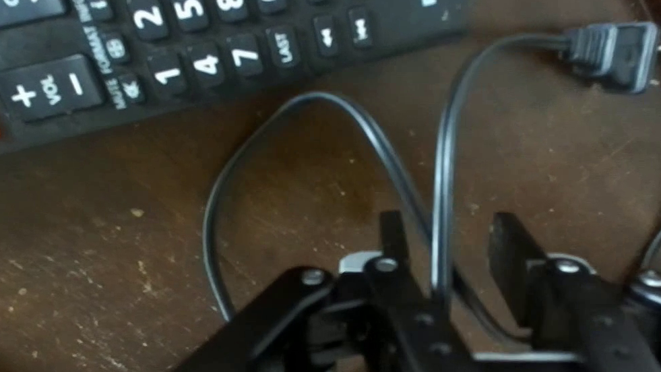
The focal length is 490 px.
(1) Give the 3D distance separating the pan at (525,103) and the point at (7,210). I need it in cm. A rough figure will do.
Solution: not in this picture
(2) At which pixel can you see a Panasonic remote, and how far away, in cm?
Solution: (191,44), 13 cm
